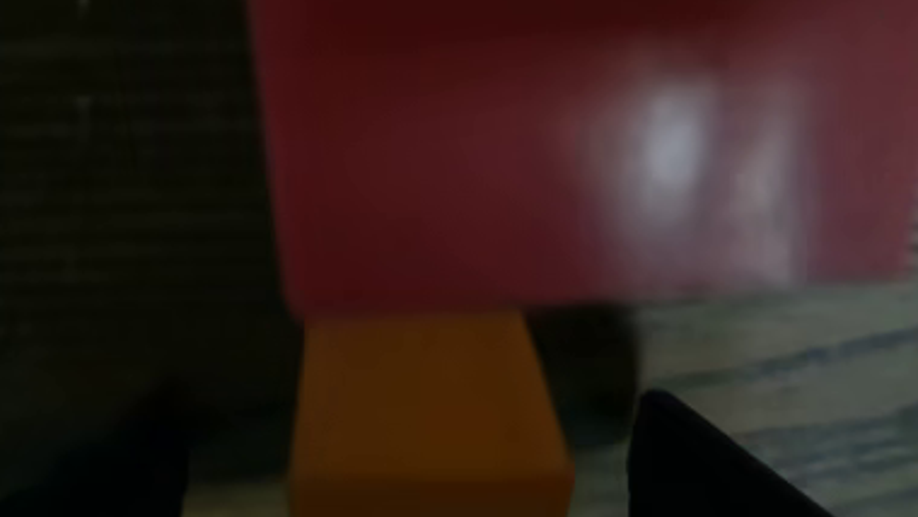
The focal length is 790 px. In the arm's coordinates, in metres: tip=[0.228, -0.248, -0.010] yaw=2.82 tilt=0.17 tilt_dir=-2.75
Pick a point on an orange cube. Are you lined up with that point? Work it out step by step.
Orange cube: at (426, 450)
Spot straight below the gripper: (404, 423)
Error right in the image ~ 0.001 m
Error up in the image ~ 0.017 m (as if seen from straight overhead; perspective puts the point's pixel below the landing spot)
Image right, in the arm's axes = (cos(yaw), sin(yaw)) = (cos(2.82), sin(2.82)) = (-0.949, 0.316)
Image up, in the arm's axes = (-sin(yaw), cos(yaw)) = (-0.316, -0.949)
Move = error right * image right + error up * image up = 0.001 * (-0.949, 0.316) + 0.017 * (-0.316, -0.949) = (-0.006, -0.016) m
Goal = tip + move = (0.228, -0.248) + (-0.006, -0.016) = (0.222, -0.264) m
Length of the move = sqrt((-0.006)**2 + (-0.016)**2) = 0.017 m
Lined up (within 0.02 m)? 0.017 < 0.02, so yes
